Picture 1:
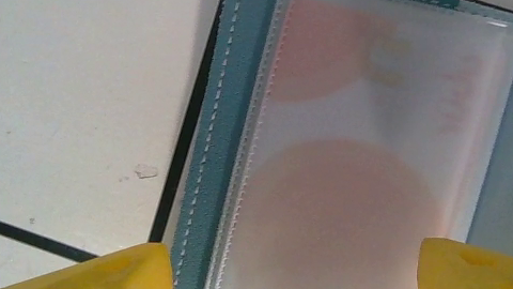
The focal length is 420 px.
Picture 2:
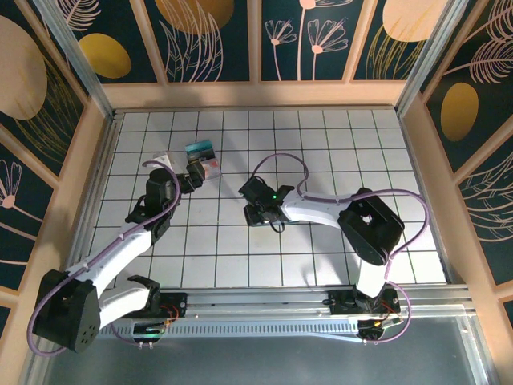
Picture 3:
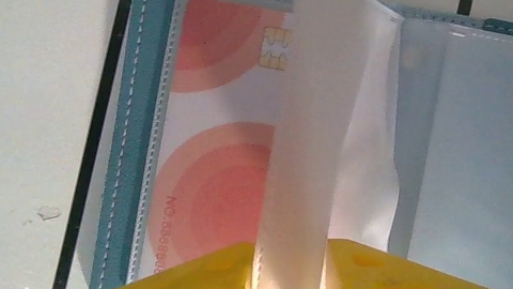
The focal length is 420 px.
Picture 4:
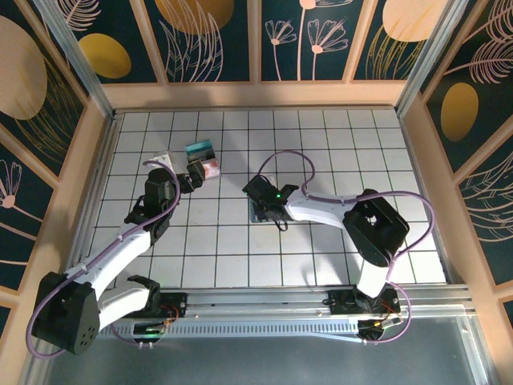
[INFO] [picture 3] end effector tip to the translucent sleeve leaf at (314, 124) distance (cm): 4
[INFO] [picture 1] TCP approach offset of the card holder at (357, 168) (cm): 2
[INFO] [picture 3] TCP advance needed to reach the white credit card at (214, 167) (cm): 3
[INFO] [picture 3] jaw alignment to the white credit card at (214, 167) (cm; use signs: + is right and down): (-2, -1)
